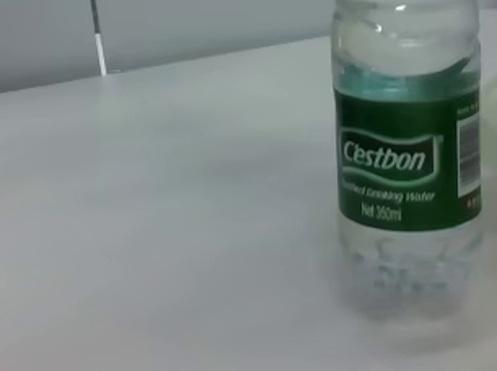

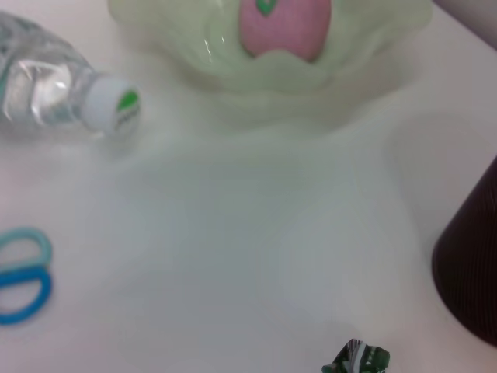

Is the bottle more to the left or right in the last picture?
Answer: Left.
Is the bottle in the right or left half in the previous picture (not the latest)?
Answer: Right.
